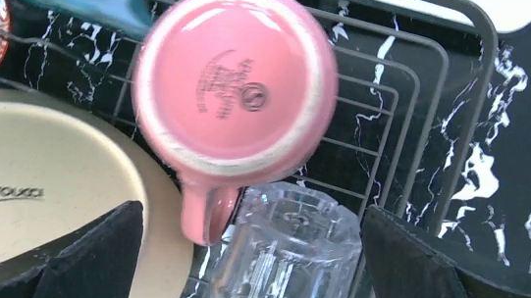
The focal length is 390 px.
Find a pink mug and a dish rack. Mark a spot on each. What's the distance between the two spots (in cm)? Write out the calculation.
Pink mug: pixel (237, 81), depth ≈ 15.8 cm
Dish rack: pixel (392, 116), depth ≈ 26.3 cm
Gap in the image plane ≈ 10.2 cm
Depth gap = 26.3 - 15.8 = 10.5 cm
Total distance = √(gap in the image plane² + depth gap²) = √(10.2² + 10.5²) = 14.6 cm
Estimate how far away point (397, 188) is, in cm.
28.2
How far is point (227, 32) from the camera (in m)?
0.159
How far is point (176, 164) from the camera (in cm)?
15.8
